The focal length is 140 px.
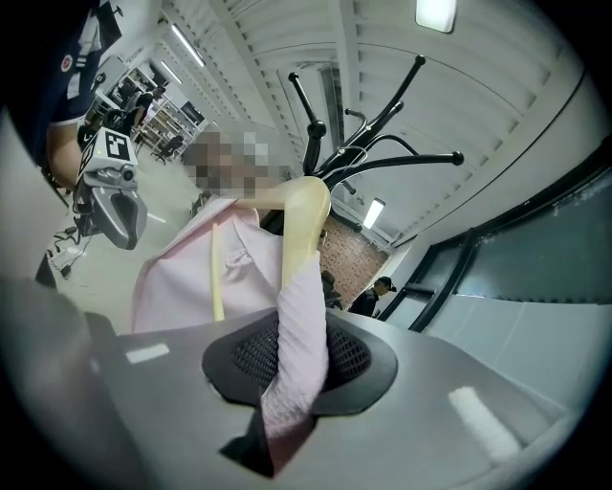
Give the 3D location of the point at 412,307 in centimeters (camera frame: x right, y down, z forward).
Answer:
(134.6, 87.6, 145.0)

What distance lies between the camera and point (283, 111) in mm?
2302

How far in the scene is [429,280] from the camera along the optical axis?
158.3cm

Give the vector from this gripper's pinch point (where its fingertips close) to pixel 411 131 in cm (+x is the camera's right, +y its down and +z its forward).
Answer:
(116.3, -120.5, 102.5)

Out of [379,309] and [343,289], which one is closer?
[379,309]

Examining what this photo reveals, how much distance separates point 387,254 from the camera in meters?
3.401

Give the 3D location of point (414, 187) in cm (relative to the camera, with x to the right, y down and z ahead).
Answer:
(160.2, -74.1, 174.6)

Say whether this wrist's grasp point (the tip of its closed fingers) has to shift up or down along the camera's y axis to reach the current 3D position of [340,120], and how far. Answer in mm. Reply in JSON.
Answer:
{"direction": "up", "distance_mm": 1717}

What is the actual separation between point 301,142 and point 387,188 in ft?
6.941

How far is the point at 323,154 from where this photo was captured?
7.271 feet

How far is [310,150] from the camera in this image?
0.162 metres

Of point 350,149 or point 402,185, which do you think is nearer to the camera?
point 350,149

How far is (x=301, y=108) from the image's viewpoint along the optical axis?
1.559m

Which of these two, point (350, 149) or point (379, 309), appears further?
point (379, 309)

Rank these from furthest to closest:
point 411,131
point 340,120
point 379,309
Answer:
1. point 379,309
2. point 340,120
3. point 411,131

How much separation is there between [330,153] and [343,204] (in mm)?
1646

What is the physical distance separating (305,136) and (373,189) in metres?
1.578

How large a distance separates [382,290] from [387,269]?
1398 millimetres

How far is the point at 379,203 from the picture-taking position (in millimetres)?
2028

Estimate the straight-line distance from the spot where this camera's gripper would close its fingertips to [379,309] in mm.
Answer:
2585

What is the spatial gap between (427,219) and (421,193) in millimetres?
456

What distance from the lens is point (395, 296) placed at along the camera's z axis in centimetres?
200.8

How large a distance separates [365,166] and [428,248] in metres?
2.704

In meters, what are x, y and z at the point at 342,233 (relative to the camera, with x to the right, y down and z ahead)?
(1.029, -0.129, 3.845)

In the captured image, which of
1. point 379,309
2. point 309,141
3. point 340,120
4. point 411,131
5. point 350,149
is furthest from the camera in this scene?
point 379,309

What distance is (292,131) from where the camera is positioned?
277.8 centimetres
